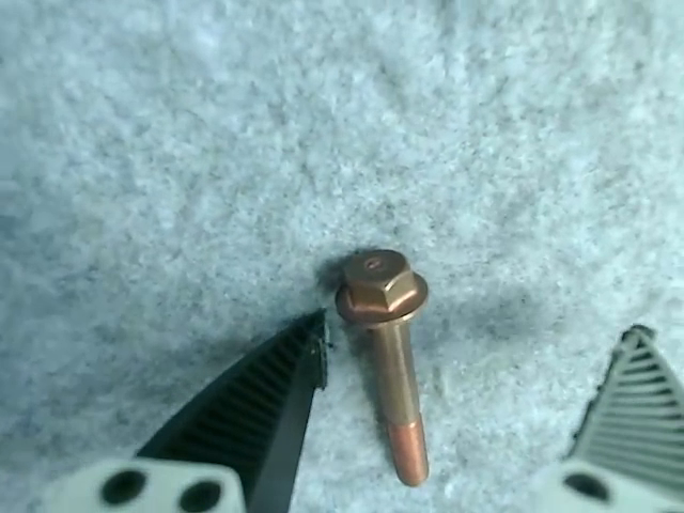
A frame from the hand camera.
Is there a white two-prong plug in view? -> nope
